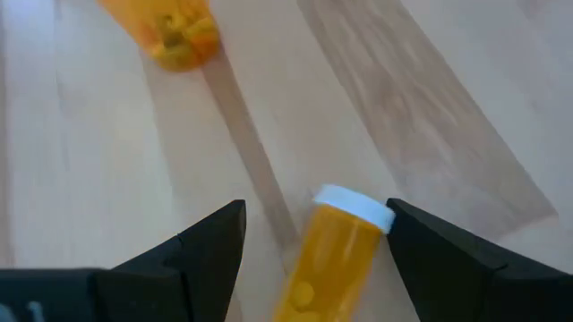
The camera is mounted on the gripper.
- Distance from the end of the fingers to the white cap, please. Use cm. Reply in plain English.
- 1.7 cm away.
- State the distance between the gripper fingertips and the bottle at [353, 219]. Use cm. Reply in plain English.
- 2.0 cm.
